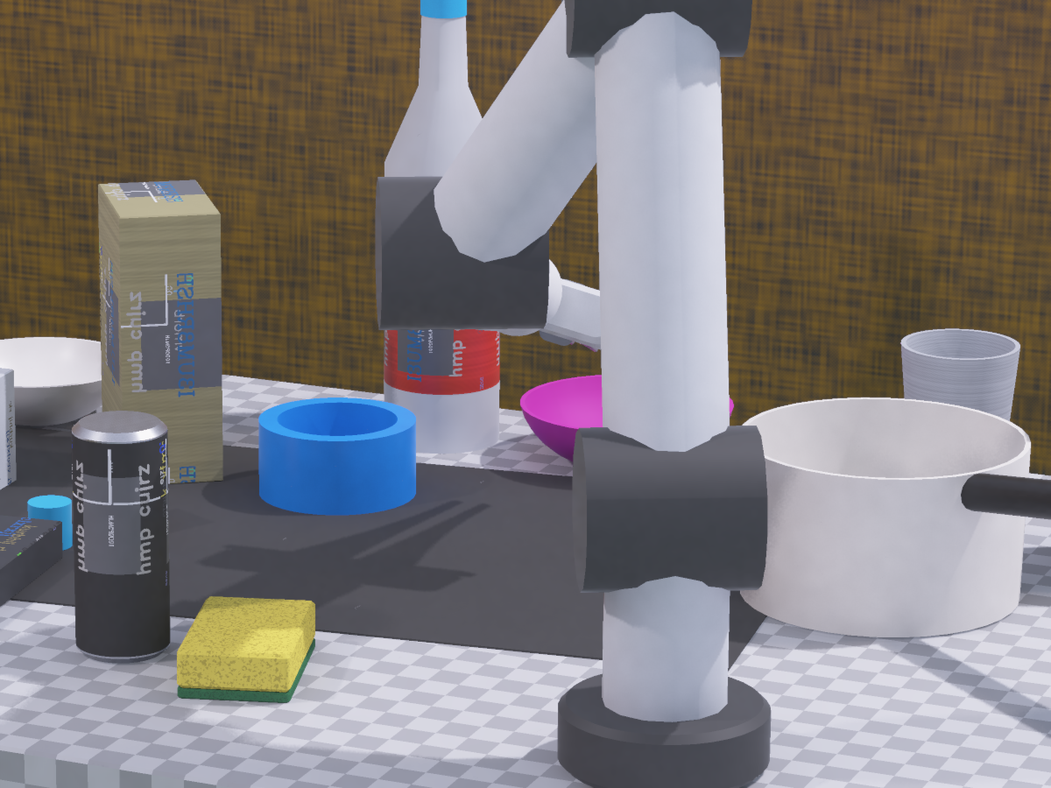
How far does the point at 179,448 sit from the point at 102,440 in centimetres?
35.8

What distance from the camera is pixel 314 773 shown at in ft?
7.250

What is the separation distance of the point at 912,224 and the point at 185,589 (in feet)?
2.504

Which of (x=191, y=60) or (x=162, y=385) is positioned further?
(x=191, y=60)

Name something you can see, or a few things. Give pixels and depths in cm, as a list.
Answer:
- pot [893,526]: 240.4 cm
- box [164,316]: 266.6 cm

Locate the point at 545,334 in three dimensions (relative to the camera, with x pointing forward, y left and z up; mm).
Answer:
(2519, -12, 35)

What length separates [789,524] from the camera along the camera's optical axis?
7.968 feet

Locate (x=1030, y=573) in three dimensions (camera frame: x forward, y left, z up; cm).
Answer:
(254.5, -30.3, -10.7)

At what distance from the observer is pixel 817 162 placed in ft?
10.030

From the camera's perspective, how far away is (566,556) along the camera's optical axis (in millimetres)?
2563

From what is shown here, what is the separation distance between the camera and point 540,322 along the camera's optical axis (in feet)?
7.730

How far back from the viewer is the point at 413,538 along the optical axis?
259.5cm

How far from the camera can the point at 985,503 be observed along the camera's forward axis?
7.847ft

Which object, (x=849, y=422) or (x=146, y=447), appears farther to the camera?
(x=849, y=422)

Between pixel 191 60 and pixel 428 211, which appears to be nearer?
pixel 428 211

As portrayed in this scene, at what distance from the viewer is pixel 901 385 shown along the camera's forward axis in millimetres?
3075

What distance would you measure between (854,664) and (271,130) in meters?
0.984

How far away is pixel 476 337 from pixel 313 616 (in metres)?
0.413
